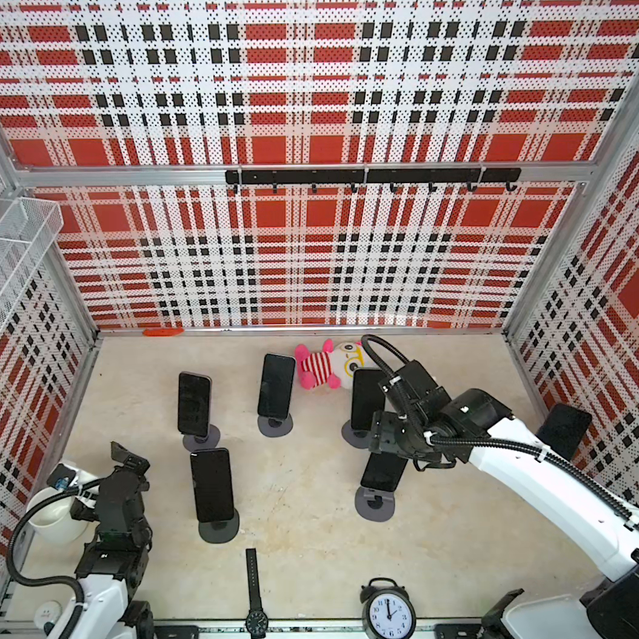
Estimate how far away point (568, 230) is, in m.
0.994
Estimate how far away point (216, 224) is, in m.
1.029
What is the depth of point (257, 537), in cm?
87.9
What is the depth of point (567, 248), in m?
1.024
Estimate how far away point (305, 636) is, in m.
0.768
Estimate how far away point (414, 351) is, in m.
1.198
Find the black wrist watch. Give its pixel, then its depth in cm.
(257, 623), 77.2 cm
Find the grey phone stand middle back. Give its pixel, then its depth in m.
(274, 427), 1.030 m
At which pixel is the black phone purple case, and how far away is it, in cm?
(214, 496), 82.7 cm
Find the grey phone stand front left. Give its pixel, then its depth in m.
(224, 530), 0.882 m
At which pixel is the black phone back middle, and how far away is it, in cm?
(275, 395), 96.3 cm
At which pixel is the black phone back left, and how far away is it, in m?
(195, 388), 0.905 m
